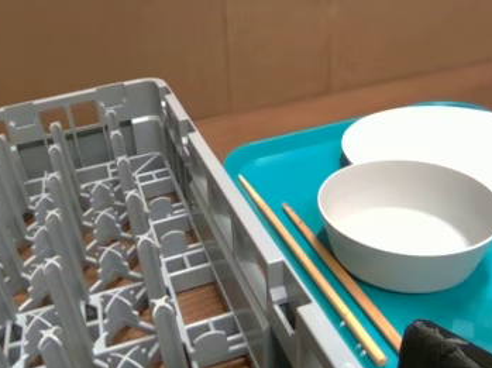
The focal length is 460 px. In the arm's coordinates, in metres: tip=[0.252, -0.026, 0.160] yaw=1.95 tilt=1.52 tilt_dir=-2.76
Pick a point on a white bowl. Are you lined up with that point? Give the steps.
White bowl: at (412, 215)
Spot straight below the gripper: below the image
Gap right in the image ≈ 0.166 m
Gap up in the image ≈ 0.238 m
Image right, in the arm's axes = (cos(yaw), sin(yaw)) = (cos(1.95), sin(1.95)) = (-0.370, 0.929)
Image up, in the arm's axes = (-sin(yaw), cos(yaw)) = (-0.929, -0.370)
Move = gap right × image right + gap up × image up = 0.166 × (-0.370, 0.929) + 0.238 × (-0.929, -0.370) = (-0.283, 0.066) m
Target = tip + move = (0.252, -0.026) + (-0.283, 0.066) = (-0.031, 0.040) m
Distance to move = √((-0.283)² + 0.066²) = 0.291 m
Lined up (within 0.02 m)? 0.291 ≥ 0.02, so no
